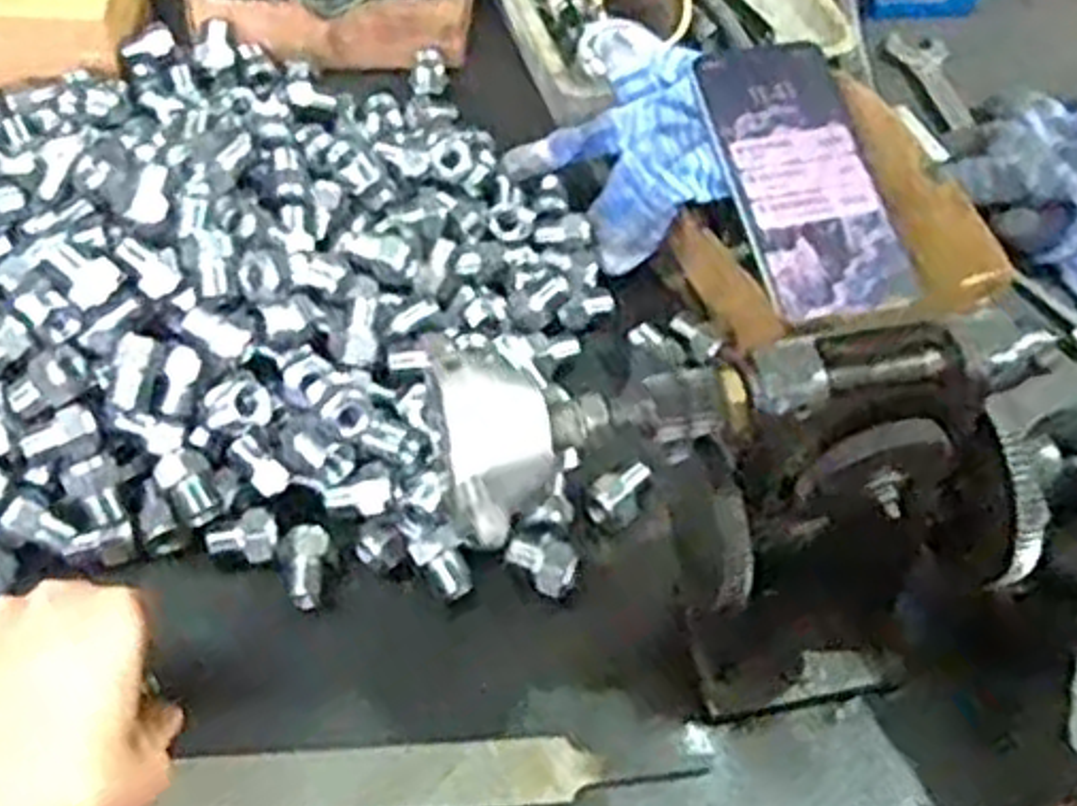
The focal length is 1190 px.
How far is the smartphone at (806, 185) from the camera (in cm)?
59.3
